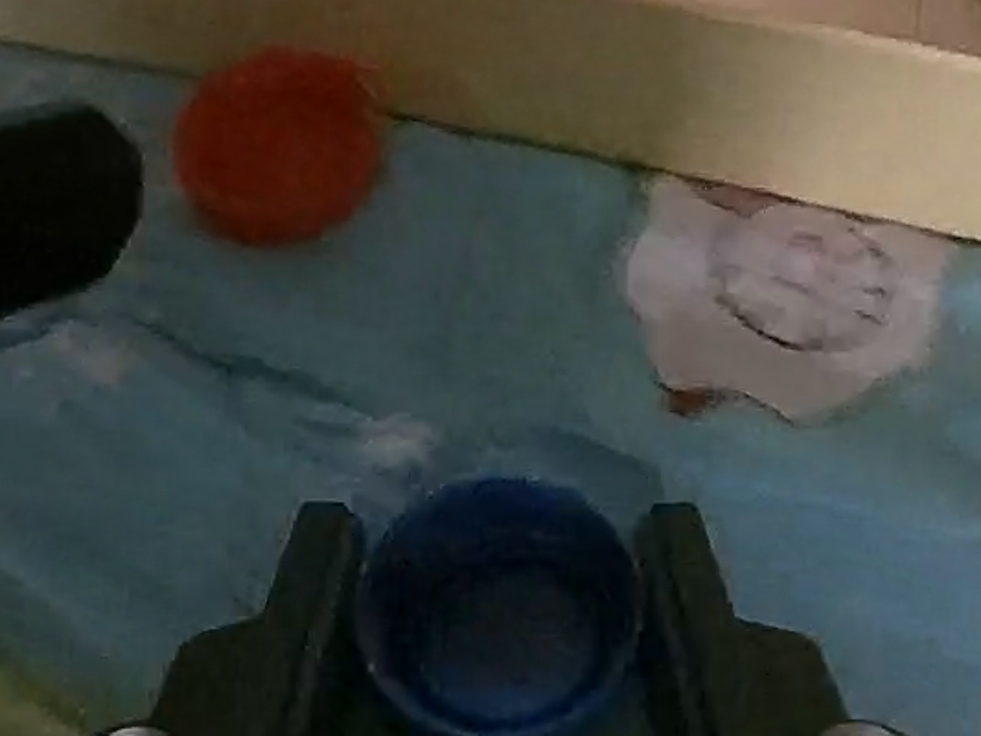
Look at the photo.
The width across the blue cap works out to 30 mm.
